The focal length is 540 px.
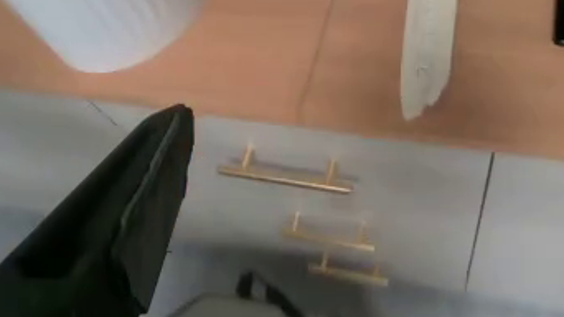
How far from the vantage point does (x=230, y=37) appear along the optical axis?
49.1 cm

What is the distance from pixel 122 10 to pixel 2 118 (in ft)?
1.086

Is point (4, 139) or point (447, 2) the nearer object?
point (447, 2)

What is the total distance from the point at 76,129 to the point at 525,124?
1.664 ft

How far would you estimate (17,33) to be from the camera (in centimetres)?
56.0

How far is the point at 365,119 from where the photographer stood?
427mm

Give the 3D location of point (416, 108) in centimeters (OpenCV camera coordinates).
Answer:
(10.6, -4.0, 41.4)

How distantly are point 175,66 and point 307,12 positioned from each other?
12.7 centimetres

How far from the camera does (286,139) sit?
1.789ft

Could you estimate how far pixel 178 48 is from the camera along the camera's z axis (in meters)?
0.500

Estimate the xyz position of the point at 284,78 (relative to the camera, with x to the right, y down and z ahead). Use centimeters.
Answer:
(0.3, -6.8, 45.9)

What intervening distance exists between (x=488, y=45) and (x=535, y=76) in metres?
0.046

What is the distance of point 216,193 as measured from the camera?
798 millimetres

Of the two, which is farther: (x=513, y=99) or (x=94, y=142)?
(x=94, y=142)

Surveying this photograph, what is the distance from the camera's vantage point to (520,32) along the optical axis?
1.368 feet

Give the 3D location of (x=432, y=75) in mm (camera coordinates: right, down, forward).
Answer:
(120, -66, 413)

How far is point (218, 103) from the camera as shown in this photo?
0.468 metres

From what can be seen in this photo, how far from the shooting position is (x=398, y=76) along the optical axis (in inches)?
16.95

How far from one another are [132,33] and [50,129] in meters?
0.282

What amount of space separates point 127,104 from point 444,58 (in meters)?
0.292
